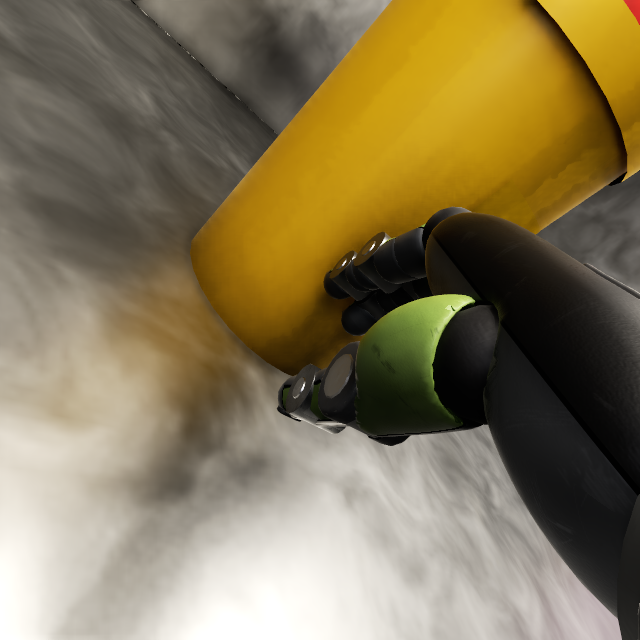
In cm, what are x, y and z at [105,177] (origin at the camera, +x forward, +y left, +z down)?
(23.5, 11.1, -7.4)

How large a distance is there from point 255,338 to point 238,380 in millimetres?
29

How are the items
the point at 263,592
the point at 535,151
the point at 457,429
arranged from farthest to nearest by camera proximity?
the point at 535,151 → the point at 263,592 → the point at 457,429

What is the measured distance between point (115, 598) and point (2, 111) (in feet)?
0.683

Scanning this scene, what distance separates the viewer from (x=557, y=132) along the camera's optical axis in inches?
6.91

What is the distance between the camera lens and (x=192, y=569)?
13.3cm

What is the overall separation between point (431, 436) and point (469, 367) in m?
0.294

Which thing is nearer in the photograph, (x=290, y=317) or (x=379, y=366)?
(x=379, y=366)

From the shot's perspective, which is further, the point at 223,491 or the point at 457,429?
the point at 223,491

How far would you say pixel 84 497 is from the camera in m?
0.123

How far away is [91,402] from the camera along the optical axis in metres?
0.143

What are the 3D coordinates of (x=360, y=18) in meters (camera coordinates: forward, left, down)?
(0.604, -0.054, -0.401)

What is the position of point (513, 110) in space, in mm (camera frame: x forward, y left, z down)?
(172, -74, -80)

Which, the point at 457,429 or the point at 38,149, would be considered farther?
the point at 38,149

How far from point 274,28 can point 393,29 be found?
474mm

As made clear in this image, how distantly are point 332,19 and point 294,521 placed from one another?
631 mm

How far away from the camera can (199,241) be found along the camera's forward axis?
9.80 inches

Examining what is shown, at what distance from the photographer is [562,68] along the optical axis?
0.540 ft

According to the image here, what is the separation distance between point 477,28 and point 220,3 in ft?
1.634

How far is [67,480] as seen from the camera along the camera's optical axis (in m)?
0.122

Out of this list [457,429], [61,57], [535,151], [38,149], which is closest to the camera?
[457,429]

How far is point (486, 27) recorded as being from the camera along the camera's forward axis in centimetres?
16.8

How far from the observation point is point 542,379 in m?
0.069
